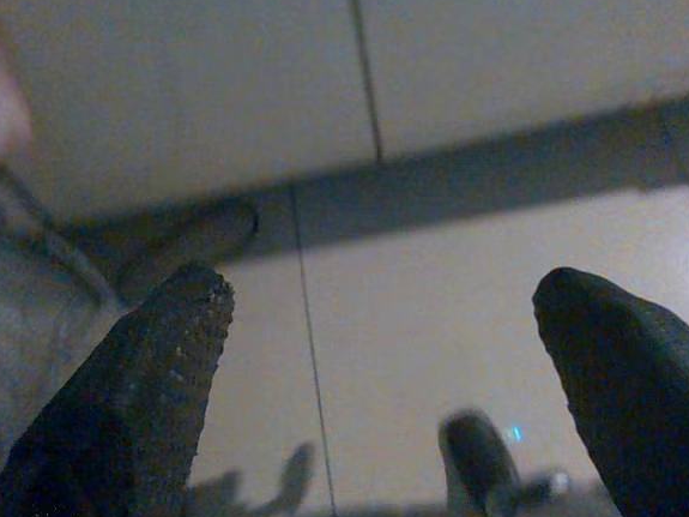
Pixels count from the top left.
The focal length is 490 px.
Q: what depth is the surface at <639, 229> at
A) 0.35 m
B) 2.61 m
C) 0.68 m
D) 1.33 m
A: C
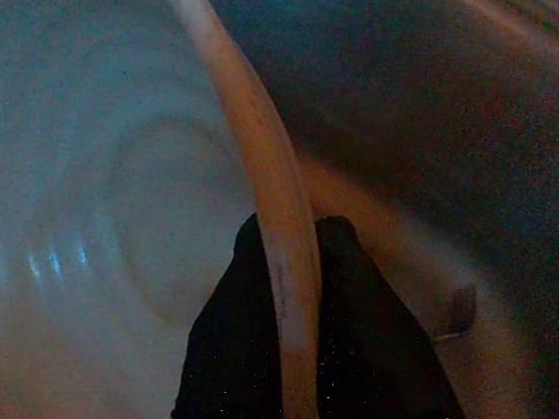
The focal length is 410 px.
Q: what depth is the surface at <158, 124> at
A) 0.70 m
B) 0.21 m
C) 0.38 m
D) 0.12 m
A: D
